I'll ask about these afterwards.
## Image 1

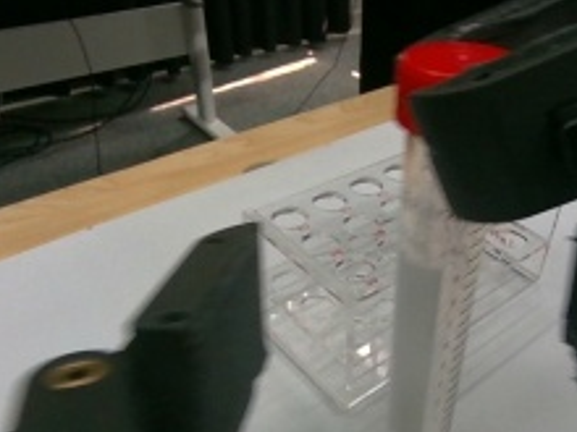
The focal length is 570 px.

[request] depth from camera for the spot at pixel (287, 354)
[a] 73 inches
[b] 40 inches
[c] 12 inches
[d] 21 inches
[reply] c
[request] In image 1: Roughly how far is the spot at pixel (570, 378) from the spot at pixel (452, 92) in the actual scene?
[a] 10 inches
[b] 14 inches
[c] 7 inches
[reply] a
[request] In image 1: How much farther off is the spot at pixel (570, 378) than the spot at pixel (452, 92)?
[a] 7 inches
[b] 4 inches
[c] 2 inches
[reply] a
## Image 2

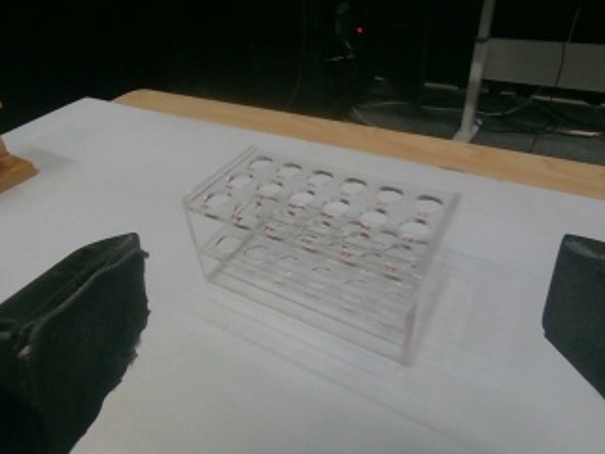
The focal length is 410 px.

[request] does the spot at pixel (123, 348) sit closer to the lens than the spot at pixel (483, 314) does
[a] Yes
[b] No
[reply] a
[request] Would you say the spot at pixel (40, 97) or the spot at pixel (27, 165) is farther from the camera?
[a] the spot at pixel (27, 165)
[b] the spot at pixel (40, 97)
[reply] b
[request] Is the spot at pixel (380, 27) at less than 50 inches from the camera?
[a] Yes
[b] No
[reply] b
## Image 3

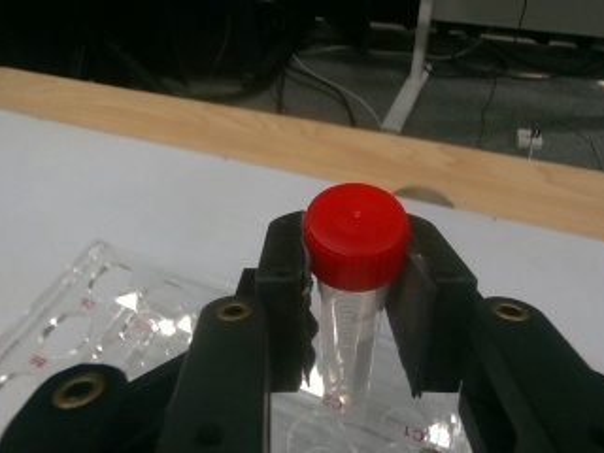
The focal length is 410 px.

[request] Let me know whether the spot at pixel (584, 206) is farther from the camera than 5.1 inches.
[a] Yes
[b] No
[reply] a
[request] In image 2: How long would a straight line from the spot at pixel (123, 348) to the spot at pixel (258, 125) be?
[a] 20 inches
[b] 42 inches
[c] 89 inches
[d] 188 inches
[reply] a
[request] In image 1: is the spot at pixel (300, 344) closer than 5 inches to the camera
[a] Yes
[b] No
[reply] b
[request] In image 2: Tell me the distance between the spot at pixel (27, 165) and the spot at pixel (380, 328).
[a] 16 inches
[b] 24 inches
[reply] a
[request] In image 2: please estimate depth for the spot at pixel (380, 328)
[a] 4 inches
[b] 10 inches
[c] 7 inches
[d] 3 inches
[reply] b
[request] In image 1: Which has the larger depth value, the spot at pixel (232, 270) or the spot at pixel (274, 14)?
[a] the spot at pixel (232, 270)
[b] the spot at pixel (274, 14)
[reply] b
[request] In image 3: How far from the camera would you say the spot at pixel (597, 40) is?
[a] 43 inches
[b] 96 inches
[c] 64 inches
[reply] c
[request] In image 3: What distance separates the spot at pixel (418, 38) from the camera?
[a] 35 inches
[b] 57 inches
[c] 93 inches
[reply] b
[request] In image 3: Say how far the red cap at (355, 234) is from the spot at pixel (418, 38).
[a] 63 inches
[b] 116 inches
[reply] a
